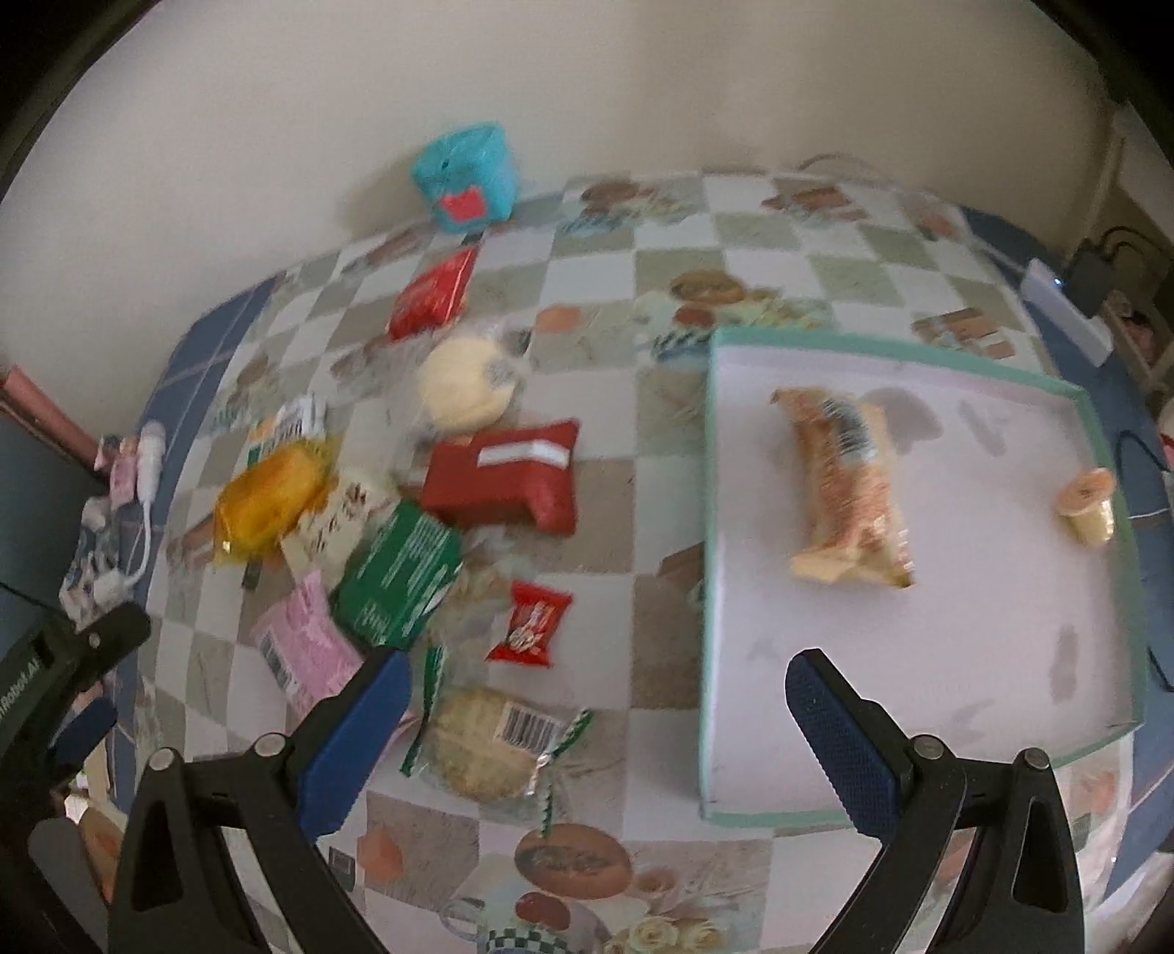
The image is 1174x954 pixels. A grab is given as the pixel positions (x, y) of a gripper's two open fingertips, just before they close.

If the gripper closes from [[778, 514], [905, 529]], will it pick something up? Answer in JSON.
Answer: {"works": true}

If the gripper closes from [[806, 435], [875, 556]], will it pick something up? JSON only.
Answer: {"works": false, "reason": "too_narrow"}

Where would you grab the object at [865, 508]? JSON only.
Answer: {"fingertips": [[773, 491], [902, 495]]}

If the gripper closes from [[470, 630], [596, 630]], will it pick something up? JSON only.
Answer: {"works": true}

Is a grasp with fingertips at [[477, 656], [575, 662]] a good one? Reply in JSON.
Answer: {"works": true}

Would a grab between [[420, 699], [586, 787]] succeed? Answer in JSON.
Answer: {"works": true}

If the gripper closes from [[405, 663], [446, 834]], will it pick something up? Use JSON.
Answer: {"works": false, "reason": "slips"}

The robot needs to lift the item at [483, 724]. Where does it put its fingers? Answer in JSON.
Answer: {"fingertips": [[475, 665], [521, 815]]}

